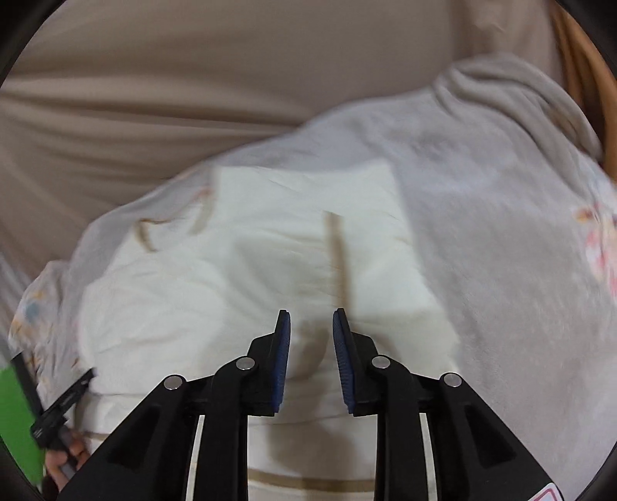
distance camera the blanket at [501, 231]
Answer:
169 millimetres
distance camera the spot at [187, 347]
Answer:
156 millimetres
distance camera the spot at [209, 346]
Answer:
152 millimetres
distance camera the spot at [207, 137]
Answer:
360 millimetres
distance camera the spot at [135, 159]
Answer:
342 millimetres
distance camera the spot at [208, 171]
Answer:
378 millimetres
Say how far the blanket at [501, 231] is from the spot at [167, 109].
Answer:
489 millimetres
